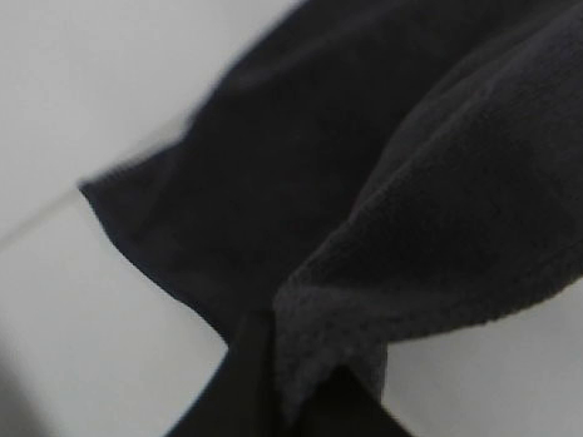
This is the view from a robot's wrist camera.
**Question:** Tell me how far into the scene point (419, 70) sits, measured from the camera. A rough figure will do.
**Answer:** 30 cm.

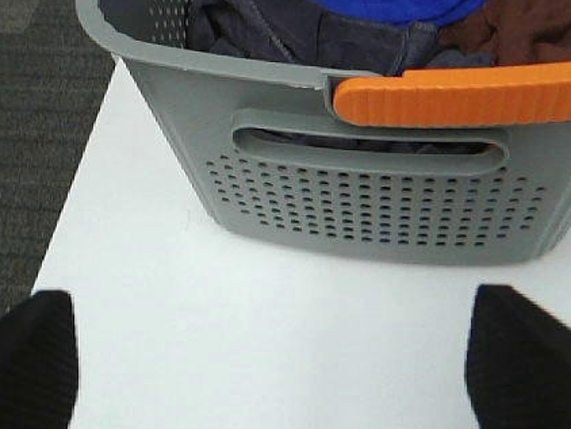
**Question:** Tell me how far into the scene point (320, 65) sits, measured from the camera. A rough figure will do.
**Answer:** 42 cm.

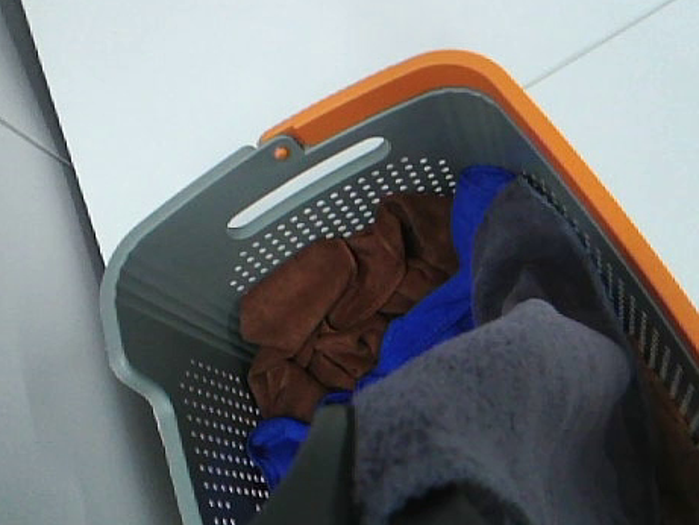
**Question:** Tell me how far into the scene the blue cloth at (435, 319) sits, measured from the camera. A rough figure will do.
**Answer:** 50 cm.

